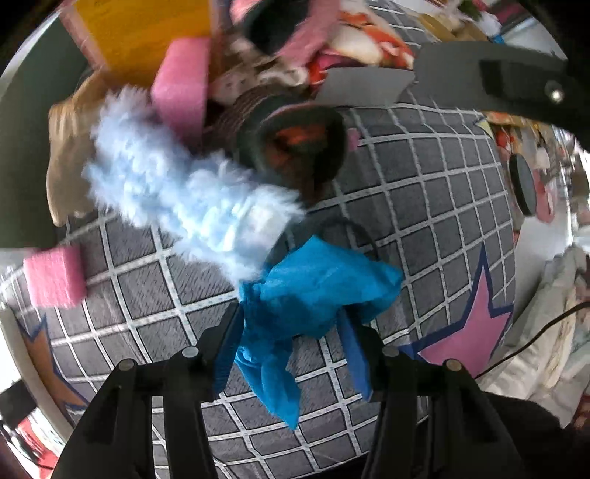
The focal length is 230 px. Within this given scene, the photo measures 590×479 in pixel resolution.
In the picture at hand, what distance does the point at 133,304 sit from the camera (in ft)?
0.406

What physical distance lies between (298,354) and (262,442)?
9.5 centimetres

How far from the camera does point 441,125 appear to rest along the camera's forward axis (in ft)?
0.564

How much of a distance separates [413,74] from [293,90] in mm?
106

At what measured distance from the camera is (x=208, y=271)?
13.4cm

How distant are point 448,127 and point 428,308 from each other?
19.2 cm

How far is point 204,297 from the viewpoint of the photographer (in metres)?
0.134

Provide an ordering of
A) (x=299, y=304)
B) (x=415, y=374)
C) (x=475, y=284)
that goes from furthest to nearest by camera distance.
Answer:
1. (x=475, y=284)
2. (x=299, y=304)
3. (x=415, y=374)

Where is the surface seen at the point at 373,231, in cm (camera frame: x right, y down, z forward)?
(6.0, -1.5, 15.7)

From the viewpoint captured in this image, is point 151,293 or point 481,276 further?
point 481,276

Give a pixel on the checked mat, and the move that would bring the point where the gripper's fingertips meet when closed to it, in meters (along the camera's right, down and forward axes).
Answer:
(423, 220), offset (0.113, -0.060, 0.036)

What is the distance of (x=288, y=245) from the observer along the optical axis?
14.5 cm

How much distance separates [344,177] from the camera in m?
0.152

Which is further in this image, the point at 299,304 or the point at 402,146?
the point at 402,146

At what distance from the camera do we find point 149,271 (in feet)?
0.414

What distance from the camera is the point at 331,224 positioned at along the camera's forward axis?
5.94 inches

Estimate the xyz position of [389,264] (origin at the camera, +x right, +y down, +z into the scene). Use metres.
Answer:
(0.075, 0.010, 0.160)

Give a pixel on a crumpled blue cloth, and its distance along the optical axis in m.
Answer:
(313, 290), 0.105 m
